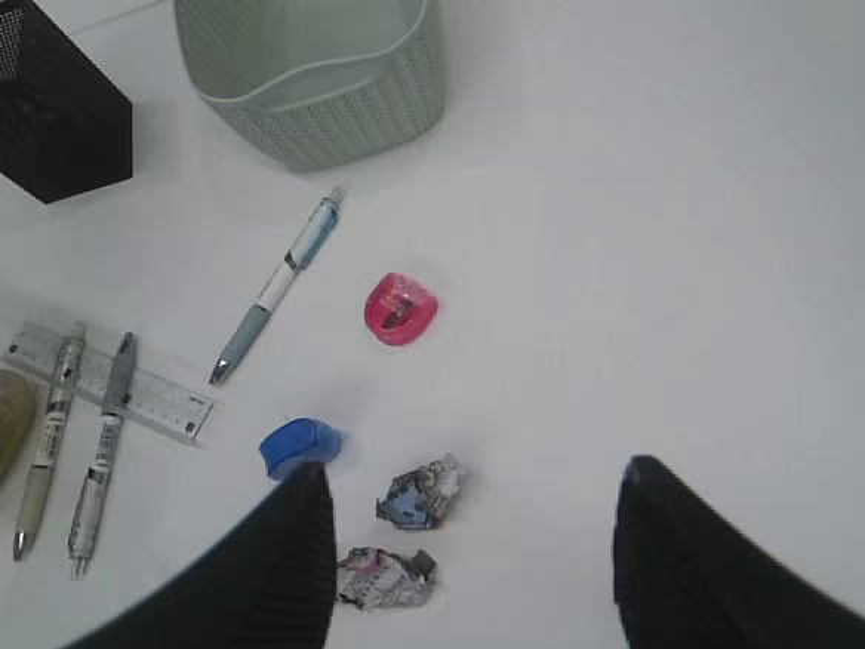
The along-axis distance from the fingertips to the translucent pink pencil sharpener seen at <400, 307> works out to thirty centimetres.
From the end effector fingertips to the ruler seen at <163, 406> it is thirty-nine centimetres.
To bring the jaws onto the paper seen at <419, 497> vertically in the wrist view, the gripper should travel seventeen centimetres down.
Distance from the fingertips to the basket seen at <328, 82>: thirty-four centimetres.
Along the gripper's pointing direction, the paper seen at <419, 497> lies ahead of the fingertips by twenty-two centimetres.
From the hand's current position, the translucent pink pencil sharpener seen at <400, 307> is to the left.
